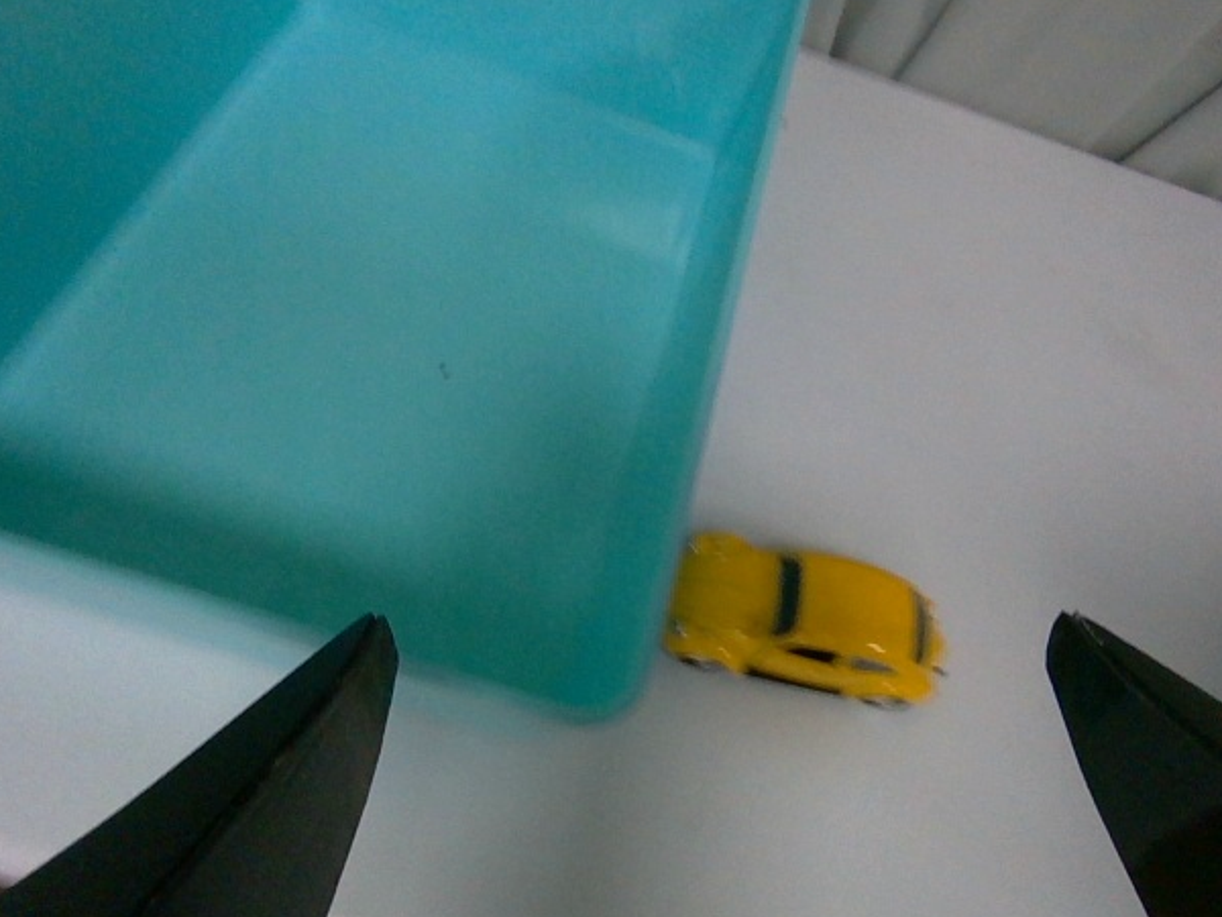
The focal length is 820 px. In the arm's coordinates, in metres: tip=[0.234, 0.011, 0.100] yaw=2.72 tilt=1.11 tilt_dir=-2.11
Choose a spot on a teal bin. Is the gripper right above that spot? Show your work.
Teal bin: at (367, 235)
Going straight down, the gripper lands at: (514, 828)
Error right in the picture ≈ -0.089 m
Error up in the picture ≈ 0.238 m
Picture right, in the arm's axes = (cos(yaw), sin(yaw)) = (cos(2.72), sin(2.72)) = (-0.912, 0.409)
Picture up, in the arm's axes = (-sin(yaw), cos(yaw)) = (-0.409, -0.912)
Move = error right · picture right + error up · picture up = -0.089 · (-0.912, 0.409) + 0.238 · (-0.409, -0.912) = (-0.016, -0.253) m
Goal = tip + move = (0.234, 0.011) + (-0.016, -0.253) = (0.218, -0.242) m
Distance to move = √((-0.016)² + (-0.253)²) = 0.254 m
Lined up (within 0.02 m)? 0.254 ≥ 0.02, so no
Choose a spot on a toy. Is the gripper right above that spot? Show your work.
Toy: at (807, 620)
Going straight down, the gripper lands at: (514, 828)
Error right in the picture ≈ 0.089 m
Error up in the picture ≈ 0.064 m
Picture right, in the arm's axes = (cos(yaw), sin(yaw)) = (cos(2.72), sin(2.72)) = (-0.912, 0.409)
Picture up, in the arm's axes = (-sin(yaw), cos(yaw)) = (-0.409, -0.912)
Move = error right · picture right + error up · picture up = 0.089 · (-0.912, 0.409) + 0.064 · (-0.409, -0.912) = (-0.107, -0.022) m
Goal = tip + move = (0.234, 0.011) + (-0.107, -0.022) = (0.127, -0.011) m
Distance to move = √((-0.107)² + (-0.022)²) = 0.109 m
Lined up (within 0.02 m)? 0.109 ≥ 0.02, so no
